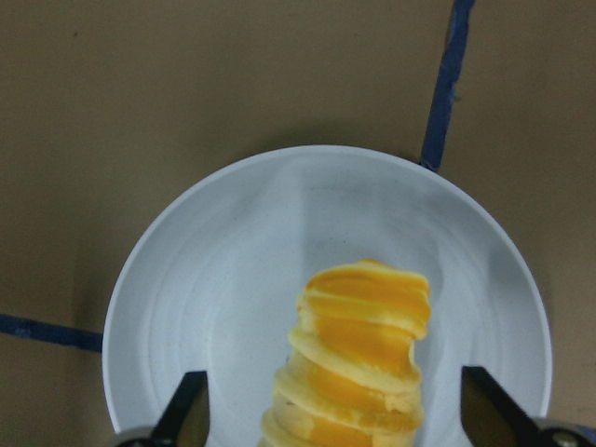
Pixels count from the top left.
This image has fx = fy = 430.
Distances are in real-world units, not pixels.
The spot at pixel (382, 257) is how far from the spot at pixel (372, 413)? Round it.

About 0.07 m, straight-line.

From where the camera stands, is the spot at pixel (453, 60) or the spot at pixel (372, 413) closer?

The spot at pixel (372, 413) sits closer.

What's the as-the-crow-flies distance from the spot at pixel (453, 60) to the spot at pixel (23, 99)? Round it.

~0.21 m

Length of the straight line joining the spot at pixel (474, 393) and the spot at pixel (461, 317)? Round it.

I get 0.08 m.

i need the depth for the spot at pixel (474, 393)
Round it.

I'd estimate 0.13 m.

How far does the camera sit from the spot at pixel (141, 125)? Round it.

About 0.22 m from the camera.

